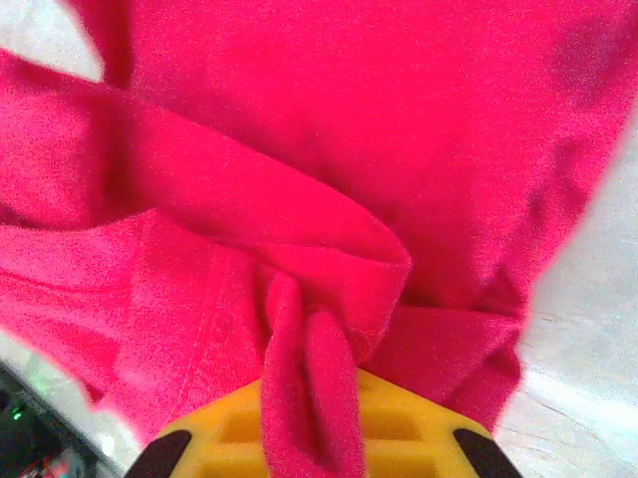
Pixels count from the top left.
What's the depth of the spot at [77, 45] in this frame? The spot at [77, 45] lies at roughly 233 mm from the camera.
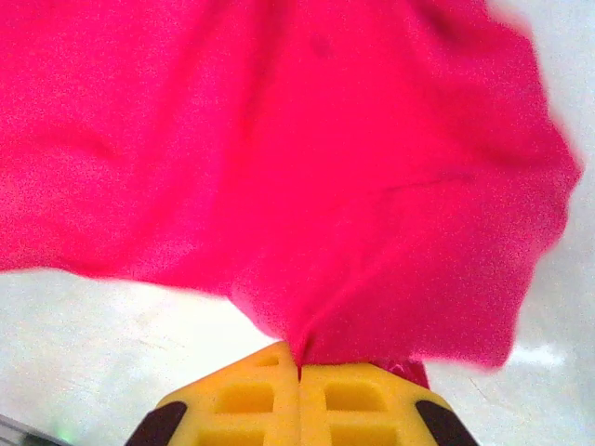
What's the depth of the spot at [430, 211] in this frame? The spot at [430, 211] lies at roughly 191 mm from the camera.
